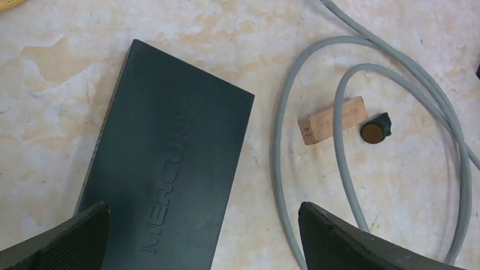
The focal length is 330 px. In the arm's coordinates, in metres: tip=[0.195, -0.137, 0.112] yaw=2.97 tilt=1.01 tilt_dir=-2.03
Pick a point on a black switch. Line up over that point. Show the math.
Black switch: pixel (170, 168)
Where the gripper would land: (156, 204)
Offset right in the image ≈ 0.009 m
Offset up in the image ≈ 0.024 m
Image right, in the arm's axes = (cos(yaw), sin(yaw)) = (cos(2.97), sin(2.97)) = (-0.985, 0.171)
Image up, in the arm's axes = (-sin(yaw), cos(yaw)) = (-0.171, -0.985)
Move = offset right * image right + offset up * image up = 0.009 * (-0.985, 0.171) + 0.024 * (-0.171, -0.985) = (-0.013, -0.022) m
Target = tip + move = (0.195, -0.137) + (-0.013, -0.022) = (0.182, -0.159) m
Distance to move = sqrt((-0.013)^2 + (-0.022)^2) = 0.026 m
Lined up to begin with (within 0.02 m)? 0.026 >= 0.02, so no
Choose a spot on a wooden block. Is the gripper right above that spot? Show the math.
Wooden block: pixel (330, 120)
Where the gripper would land: (156, 204)
Offset right in the image ≈ 0.169 m
Offset up in the image ≈ 0.076 m
Image right, in the arm's axes = (cos(yaw), sin(yaw)) = (cos(2.97), sin(2.97)) = (-0.985, 0.171)
Image up, in the arm's axes = (-sin(yaw), cos(yaw)) = (-0.171, -0.985)
Move = offset right * image right + offset up * image up = 0.169 * (-0.985, 0.171) + 0.076 * (-0.171, -0.985) = (-0.179, -0.046) m
Target = tip + move = (0.195, -0.137) + (-0.179, -0.046) = (0.016, -0.183) m
Distance to move = sqrt((-0.179)^2 + (-0.046)^2) = 0.185 m
Lined up (within 0.02 m)? 0.185 >= 0.02, so no
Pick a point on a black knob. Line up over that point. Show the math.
Black knob: pixel (375, 129)
Where the gripper would land: (156, 204)
Offset right in the image ≈ 0.226 m
Offset up in the image ≈ 0.073 m
Image right, in the arm's axes = (cos(yaw), sin(yaw)) = (cos(2.97), sin(2.97)) = (-0.985, 0.171)
Image up, in the arm's axes = (-sin(yaw), cos(yaw)) = (-0.171, -0.985)
Move = offset right * image right + offset up * image up = 0.226 * (-0.985, 0.171) + 0.073 * (-0.171, -0.985) = (-0.235, -0.033) m
Target = tip + move = (0.195, -0.137) + (-0.235, -0.033) = (-0.040, -0.170) m
Distance to move = sqrt((-0.235)^2 + (-0.033)^2) = 0.237 m
Lined up to begin with (within 0.02 m)? 0.237 >= 0.02, so no
